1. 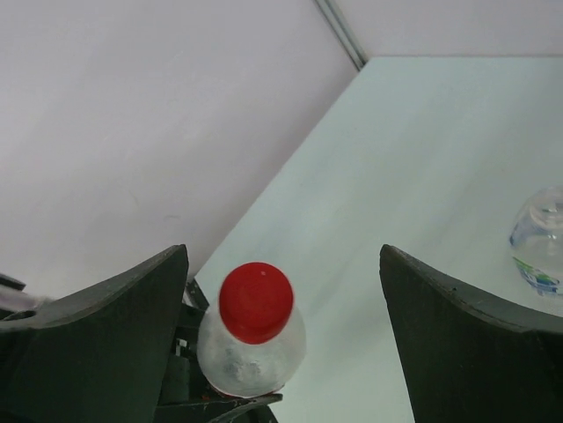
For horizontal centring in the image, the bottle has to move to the left.
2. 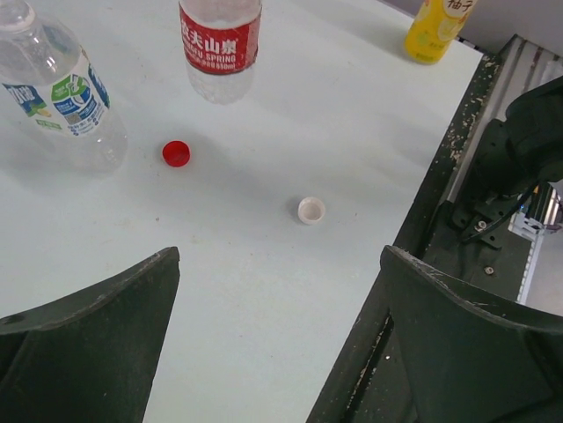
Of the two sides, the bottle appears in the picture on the left.
